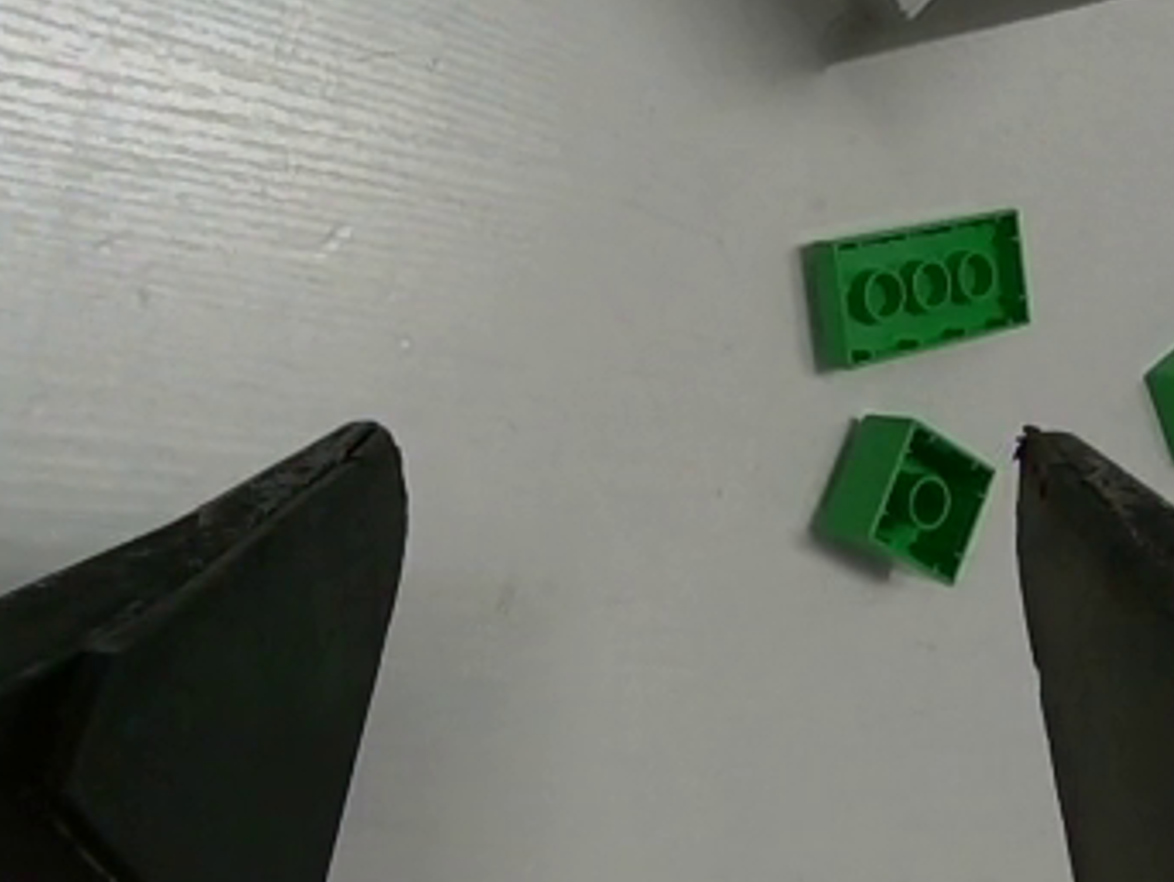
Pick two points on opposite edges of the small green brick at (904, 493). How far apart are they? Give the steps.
Actual size ≈ 3.8 cm
Edge pixels: (837, 468), (975, 519)
Size in pixels = sqrt((975 - 837)^2 + (519 - 468)^2) = 147 px
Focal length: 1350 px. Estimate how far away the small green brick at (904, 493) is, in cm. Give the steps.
Distance from the camera = focal length * actual size / size in pixels = 1350 * 3.8 / 147 = 34.9 cm
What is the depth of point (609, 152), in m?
0.303
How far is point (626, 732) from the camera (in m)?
0.306
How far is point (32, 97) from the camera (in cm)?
23.7
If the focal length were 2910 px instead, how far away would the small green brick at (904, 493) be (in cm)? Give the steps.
Distance from the camera = focal length * actual size / size in pixels = 2910 * 3.8 / 147 = 75.2 cm
